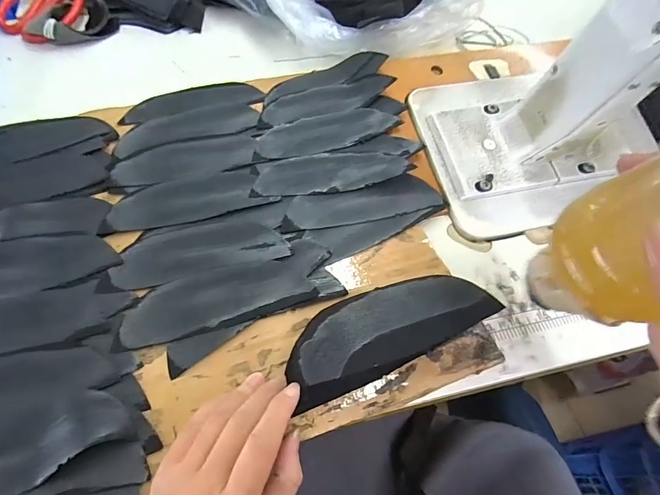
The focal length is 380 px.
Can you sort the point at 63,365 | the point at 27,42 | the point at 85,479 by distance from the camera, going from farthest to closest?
the point at 27,42 > the point at 63,365 > the point at 85,479

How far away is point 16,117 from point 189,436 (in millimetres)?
371

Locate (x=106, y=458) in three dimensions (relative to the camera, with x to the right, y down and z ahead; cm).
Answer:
(-14.1, 13.3, 23.4)

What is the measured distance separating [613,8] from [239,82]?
333 mm

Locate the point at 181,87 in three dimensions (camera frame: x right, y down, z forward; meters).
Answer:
(-0.167, -0.181, 0.422)

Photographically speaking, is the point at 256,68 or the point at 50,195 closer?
the point at 50,195

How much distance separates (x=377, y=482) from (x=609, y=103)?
409mm

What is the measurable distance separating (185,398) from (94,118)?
0.967 feet

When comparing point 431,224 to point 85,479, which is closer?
point 85,479

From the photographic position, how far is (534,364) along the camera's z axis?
30.0cm

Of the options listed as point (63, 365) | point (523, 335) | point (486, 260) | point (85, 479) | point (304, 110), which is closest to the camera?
point (85, 479)

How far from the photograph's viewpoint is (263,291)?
30.0 centimetres

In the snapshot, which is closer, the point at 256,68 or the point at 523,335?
the point at 523,335

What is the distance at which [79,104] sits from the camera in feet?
1.275

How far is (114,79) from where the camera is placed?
42.0cm

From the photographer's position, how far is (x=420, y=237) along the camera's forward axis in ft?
1.122

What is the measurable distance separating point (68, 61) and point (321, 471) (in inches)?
21.29

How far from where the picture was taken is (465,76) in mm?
430

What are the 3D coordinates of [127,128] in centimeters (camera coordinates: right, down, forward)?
(-20.1, -11.8, 36.9)

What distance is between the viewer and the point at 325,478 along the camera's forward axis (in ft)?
1.303

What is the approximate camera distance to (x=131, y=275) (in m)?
0.294

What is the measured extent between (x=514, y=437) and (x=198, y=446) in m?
0.431

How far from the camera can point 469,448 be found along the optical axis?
0.475 meters
